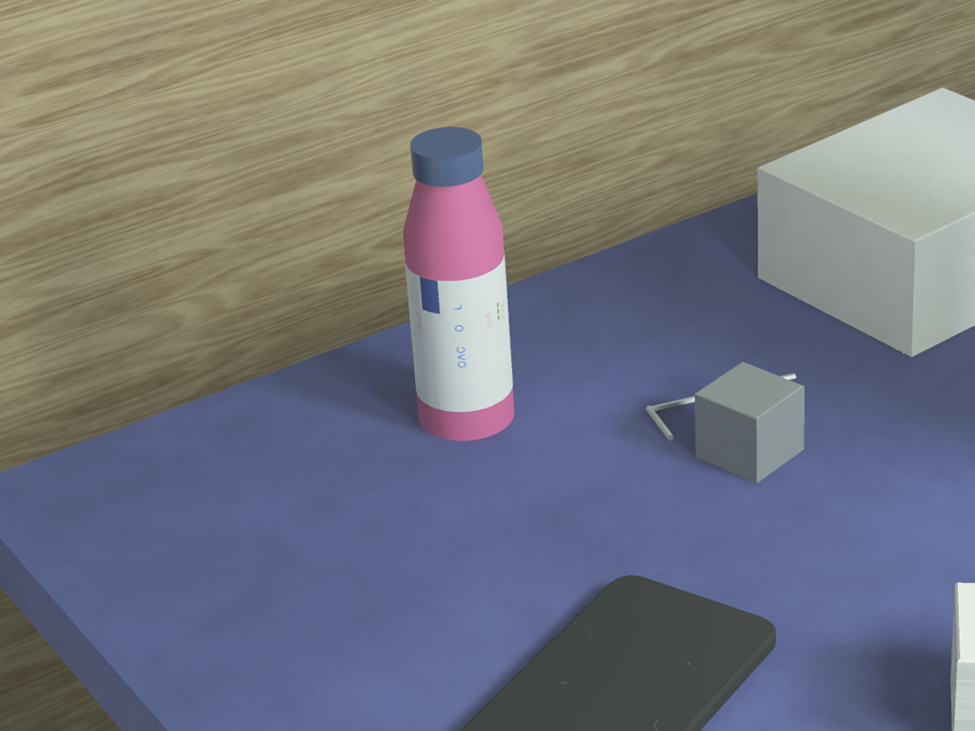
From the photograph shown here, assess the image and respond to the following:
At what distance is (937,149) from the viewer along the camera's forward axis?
1185mm

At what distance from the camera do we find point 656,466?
107.9cm

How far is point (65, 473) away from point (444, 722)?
0.248 m

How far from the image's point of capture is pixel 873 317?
1.153 meters

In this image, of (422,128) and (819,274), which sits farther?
(422,128)

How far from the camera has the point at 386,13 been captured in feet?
4.965

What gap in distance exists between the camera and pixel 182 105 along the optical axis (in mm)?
1462

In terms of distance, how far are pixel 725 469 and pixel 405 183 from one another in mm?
548

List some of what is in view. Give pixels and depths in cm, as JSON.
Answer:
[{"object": "bottle", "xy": [457, 290], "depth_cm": 106.6}, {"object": "box", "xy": [879, 223], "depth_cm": 112.6}]

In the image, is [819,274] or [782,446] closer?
[782,446]

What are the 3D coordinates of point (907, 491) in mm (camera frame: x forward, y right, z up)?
(1051, 175, -52)

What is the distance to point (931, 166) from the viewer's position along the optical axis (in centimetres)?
117.0

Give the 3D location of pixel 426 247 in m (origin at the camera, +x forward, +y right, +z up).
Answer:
(1.060, -0.026, 0.049)

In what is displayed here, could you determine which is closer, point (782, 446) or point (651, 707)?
point (651, 707)

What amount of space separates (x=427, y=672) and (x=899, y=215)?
0.322 m

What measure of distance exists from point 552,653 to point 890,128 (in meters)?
0.372

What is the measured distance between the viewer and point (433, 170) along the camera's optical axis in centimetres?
104.5

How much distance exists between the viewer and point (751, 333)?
3.835 feet
